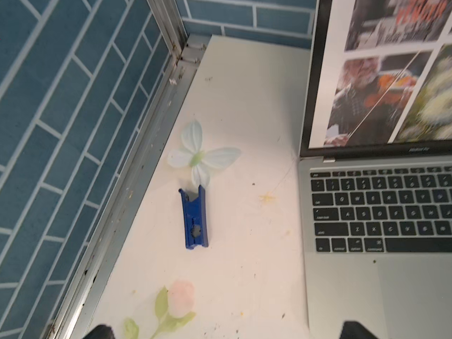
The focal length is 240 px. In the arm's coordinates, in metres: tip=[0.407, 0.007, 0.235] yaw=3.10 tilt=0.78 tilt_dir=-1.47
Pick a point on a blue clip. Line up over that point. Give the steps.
Blue clip: pixel (193, 222)
Going straight down, the gripper lands at: (252, 287)
Offset right in the image ≈ -0.078 m
Offset up in the image ≈ 0.079 m
Image right, in the arm's axes = (cos(yaw), sin(yaw)) = (cos(3.10), sin(3.10)) = (-0.999, 0.042)
Image up, in the arm's axes = (-sin(yaw), cos(yaw)) = (-0.042, -0.999)
Move = offset right × image right + offset up × image up = -0.078 × (-0.999, 0.042) + 0.079 × (-0.042, -0.999) = (0.075, -0.082) m
New position = tip + move = (0.407, 0.007) + (0.075, -0.082) = (0.482, -0.075) m
Distance to move = √(0.075² + (-0.082)²) = 0.111 m
Lined up already (within 0.02 m)? 0.111 ≥ 0.02, so no
